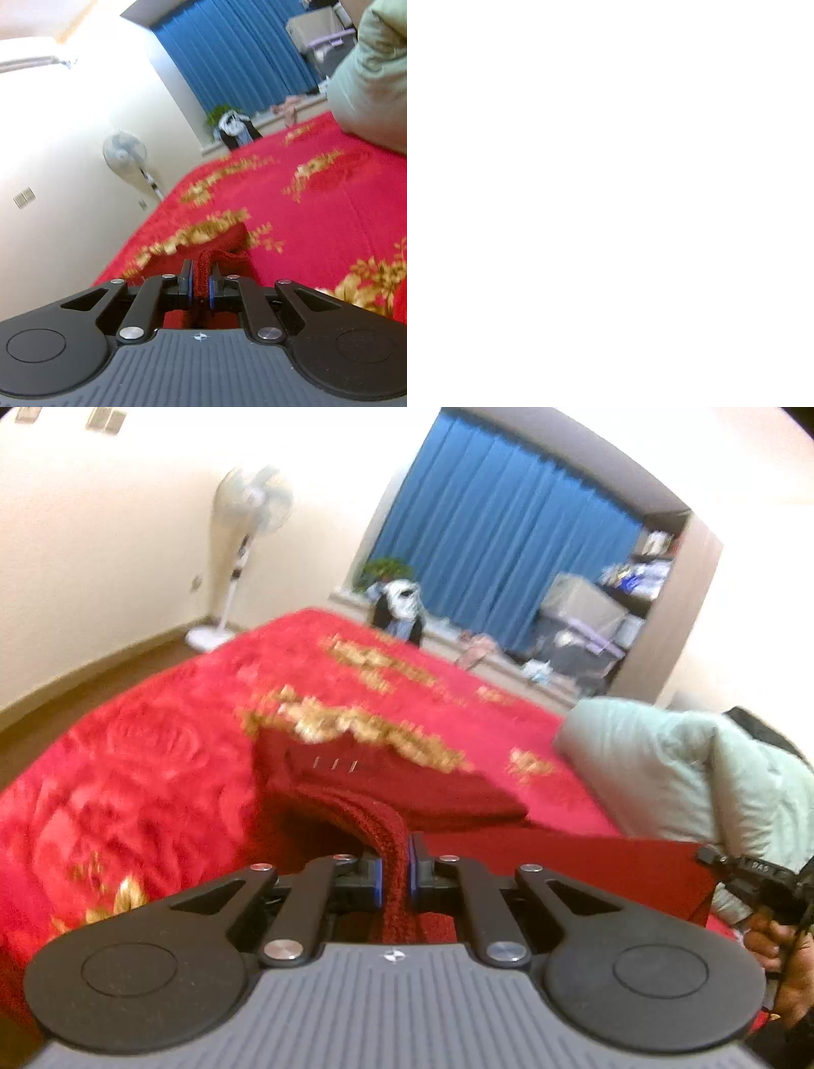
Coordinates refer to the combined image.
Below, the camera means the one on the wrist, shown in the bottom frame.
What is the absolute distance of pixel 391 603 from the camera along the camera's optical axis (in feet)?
6.707

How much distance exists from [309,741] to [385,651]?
3.014ft

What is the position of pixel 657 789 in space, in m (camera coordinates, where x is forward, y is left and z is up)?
(0.859, -0.714, -0.112)

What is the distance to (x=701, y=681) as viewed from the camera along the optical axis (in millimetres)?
2053

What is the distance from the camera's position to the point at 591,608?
2245mm

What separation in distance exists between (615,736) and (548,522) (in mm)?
2143

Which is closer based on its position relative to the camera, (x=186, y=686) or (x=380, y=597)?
(x=186, y=686)

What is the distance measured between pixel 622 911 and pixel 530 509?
9.935ft

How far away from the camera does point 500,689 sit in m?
1.779

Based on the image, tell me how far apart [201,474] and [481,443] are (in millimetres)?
2025

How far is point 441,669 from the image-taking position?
157.8cm

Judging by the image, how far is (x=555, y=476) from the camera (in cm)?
214.8

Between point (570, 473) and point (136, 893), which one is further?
point (570, 473)

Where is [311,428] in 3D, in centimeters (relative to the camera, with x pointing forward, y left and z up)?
(156.4, 49.9, 184.5)

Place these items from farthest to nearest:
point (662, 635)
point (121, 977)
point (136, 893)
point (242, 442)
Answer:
point (662, 635) > point (242, 442) > point (136, 893) > point (121, 977)

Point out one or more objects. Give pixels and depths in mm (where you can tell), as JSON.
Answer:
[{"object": "bed", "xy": [153, 739], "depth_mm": 472}, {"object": "red sweater", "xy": [387, 794]}]

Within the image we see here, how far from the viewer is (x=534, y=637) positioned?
265.4 cm

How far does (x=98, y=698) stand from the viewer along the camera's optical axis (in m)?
1.190
